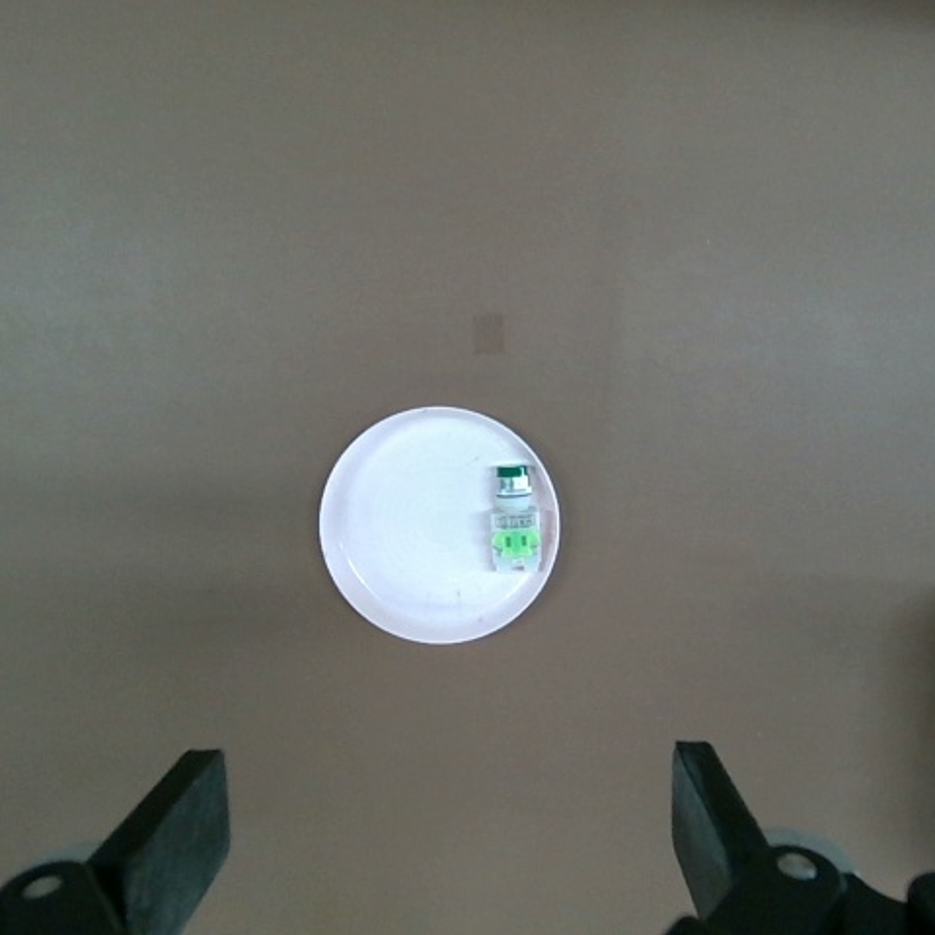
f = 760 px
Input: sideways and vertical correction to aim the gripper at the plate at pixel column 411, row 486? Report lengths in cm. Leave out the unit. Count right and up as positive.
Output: (-6.1, 1.7)
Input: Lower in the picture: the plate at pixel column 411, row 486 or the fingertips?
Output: the fingertips
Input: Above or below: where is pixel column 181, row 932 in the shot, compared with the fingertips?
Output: below
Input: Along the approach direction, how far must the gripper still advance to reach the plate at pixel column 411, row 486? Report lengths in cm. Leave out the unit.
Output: 43.1
